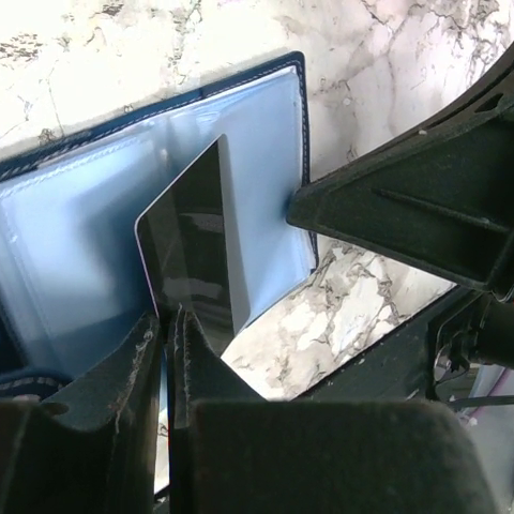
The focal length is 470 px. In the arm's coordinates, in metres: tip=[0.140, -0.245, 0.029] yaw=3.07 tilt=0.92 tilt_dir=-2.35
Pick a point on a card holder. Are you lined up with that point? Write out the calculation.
Card holder: pixel (15, 241)
Going straight down, the gripper lands at: (132, 305)
Offset right in the picture ~ -0.043 m
Offset up in the picture ~ 0.030 m
Picture right, in the arm's axes = (cos(yaw), sin(yaw)) = (cos(3.07), sin(3.07)) = (-0.997, 0.072)
Picture up, in the arm's axes = (-sin(yaw), cos(yaw)) = (-0.072, -0.997)
Move = offset right * picture right + offset up * picture up = -0.043 * (-0.997, 0.072) + 0.030 * (-0.072, -0.997) = (0.041, -0.033) m
Target = tip + move = (0.140, -0.245) + (0.041, -0.033) = (0.181, -0.278) m
Distance to move = sqrt(0.041**2 + (-0.033)**2) = 0.053 m
Lined up (within 0.02 m)? 0.053 >= 0.02, so no
